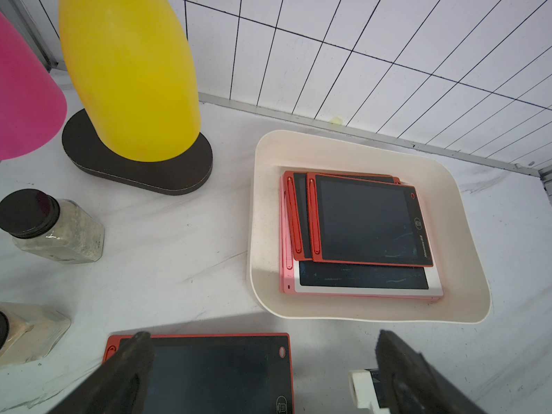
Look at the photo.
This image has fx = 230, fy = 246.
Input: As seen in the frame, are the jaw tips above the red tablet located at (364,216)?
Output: No
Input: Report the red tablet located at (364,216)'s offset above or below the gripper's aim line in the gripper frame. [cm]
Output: Down by 10.7 cm
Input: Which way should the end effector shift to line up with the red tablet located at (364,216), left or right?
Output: Right
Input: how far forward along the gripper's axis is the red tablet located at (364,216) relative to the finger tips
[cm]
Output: 29.7 cm
